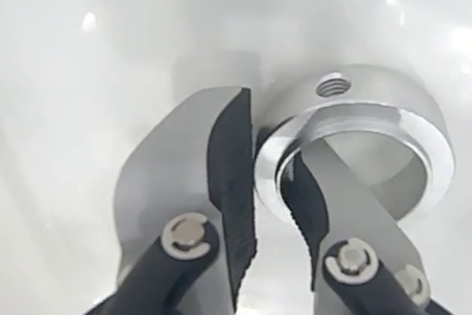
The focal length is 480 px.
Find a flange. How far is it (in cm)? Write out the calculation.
Pixel: (378, 118)
Edges: (261, 143), (449, 141)
Size in the image = sqrt((449 - 261)^2 + (143 - 141)^2) = 188 px
Actual size ≈ 4.5 cm
Depth = focal length * actual size / size in the image = 480 * 4.5 / 188 = 11.5 cm
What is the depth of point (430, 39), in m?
0.107
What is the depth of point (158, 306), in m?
0.078
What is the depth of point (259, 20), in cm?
10.6
